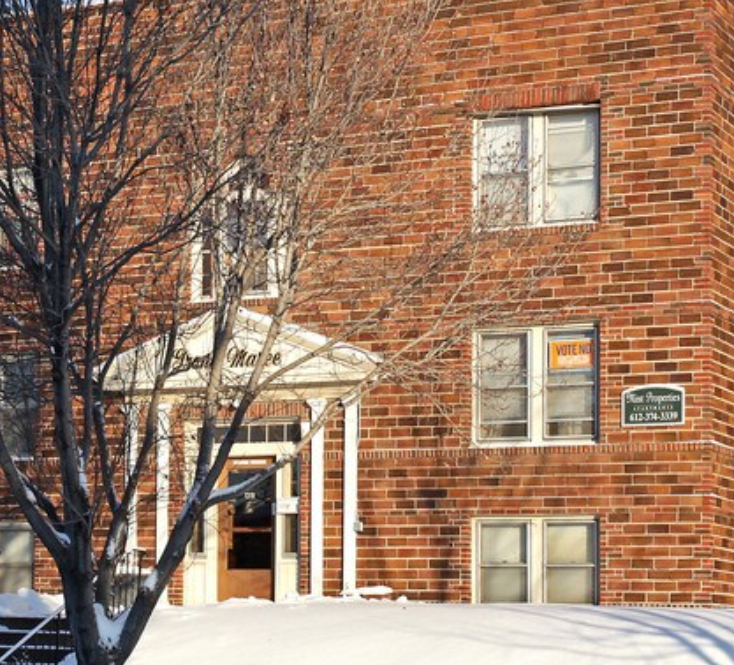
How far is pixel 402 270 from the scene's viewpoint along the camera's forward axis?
2169cm

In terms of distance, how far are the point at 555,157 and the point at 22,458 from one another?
8811mm

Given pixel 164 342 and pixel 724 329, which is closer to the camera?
pixel 164 342

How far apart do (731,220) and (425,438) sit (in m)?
5.11

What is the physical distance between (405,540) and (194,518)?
8.90 m

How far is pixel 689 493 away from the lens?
23975 mm

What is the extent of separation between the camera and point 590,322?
81.9ft

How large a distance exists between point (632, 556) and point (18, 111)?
417 inches

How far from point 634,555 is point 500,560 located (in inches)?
77.4

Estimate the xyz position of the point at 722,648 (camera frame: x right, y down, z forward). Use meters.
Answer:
(3.73, 3.32, 19.69)

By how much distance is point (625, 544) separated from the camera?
24.3 meters

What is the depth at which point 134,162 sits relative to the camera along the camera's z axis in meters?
15.4

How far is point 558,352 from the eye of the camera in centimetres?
2517

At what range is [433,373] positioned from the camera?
22.9 m

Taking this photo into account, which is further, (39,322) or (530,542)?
(530,542)

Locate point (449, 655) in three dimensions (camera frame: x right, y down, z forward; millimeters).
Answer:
(873, 3403, 19908)

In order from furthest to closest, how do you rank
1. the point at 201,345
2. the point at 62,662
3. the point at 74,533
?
1. the point at 201,345
2. the point at 62,662
3. the point at 74,533

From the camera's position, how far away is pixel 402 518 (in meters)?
25.6

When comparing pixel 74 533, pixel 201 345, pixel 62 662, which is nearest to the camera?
pixel 74 533

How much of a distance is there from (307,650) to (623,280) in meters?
7.25

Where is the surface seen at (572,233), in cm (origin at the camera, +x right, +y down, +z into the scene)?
(274, -132, 2504)

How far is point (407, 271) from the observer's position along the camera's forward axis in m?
20.9

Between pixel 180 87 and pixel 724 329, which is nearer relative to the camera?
pixel 180 87
